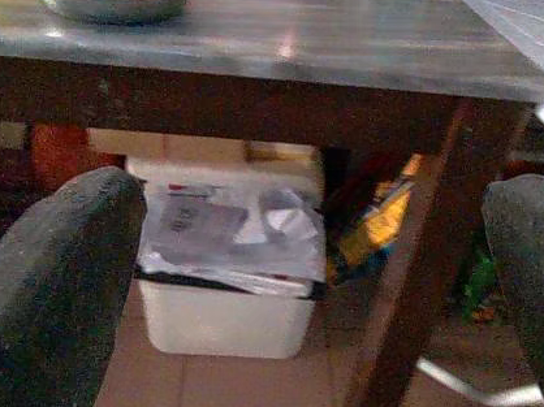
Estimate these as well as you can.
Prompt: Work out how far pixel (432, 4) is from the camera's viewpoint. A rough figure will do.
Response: Close to 23 inches.

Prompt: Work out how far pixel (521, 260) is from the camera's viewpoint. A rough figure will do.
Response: Close to 3 inches.

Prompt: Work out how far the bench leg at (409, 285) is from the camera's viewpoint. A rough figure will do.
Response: Close to 24 inches.

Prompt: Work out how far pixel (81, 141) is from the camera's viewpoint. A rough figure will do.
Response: Close to 41 inches.

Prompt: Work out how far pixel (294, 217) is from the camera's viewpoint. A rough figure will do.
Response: Close to 37 inches.

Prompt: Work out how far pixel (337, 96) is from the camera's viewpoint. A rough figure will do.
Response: Close to 18 inches.

